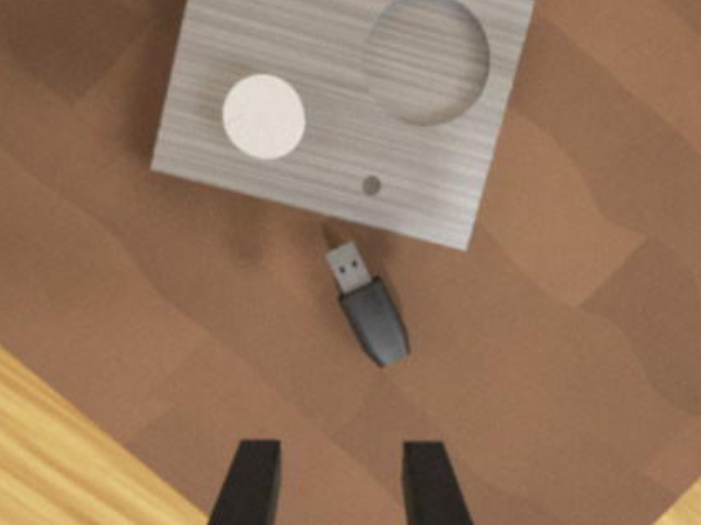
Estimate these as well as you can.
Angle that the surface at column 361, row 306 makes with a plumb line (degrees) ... 88 degrees
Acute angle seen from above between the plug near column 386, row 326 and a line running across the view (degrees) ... 63 degrees
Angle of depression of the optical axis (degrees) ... 85 degrees
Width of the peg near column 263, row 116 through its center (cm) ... 2 centimeters
